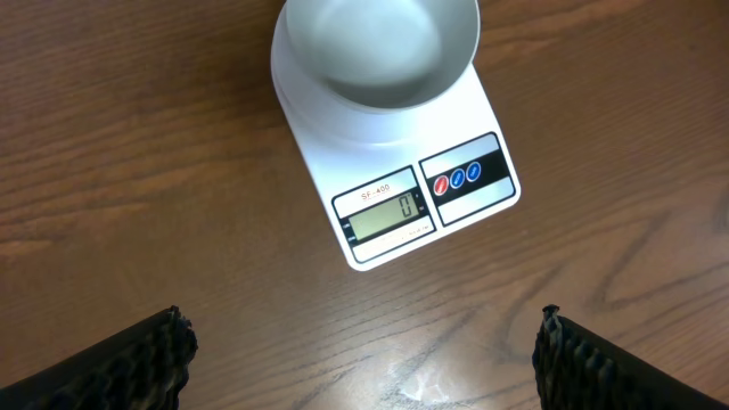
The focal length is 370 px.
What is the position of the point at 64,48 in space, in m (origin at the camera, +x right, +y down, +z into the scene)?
(-0.235, -0.122, 0.284)

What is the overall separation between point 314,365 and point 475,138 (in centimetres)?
21.8

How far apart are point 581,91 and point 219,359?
0.378 metres

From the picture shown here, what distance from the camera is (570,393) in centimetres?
8.5

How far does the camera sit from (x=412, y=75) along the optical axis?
26.7 centimetres

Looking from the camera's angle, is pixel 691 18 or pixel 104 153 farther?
pixel 691 18

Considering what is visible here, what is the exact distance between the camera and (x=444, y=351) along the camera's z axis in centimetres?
30.0

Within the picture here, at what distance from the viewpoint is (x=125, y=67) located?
28.8 cm

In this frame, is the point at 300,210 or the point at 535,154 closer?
the point at 300,210

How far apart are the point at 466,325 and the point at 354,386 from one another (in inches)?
4.03

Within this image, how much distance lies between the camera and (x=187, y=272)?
0.283 m

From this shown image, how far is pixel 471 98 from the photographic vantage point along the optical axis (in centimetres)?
29.2

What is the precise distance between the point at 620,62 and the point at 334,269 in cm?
31.7

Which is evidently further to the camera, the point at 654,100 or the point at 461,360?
the point at 654,100

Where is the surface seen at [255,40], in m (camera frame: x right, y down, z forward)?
(-0.091, -0.135, 0.300)

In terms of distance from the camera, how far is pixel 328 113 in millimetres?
255

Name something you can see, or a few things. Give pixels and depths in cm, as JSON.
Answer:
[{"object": "scale", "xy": [401, 171], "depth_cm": 28.4}]

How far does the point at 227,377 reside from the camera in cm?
28.1
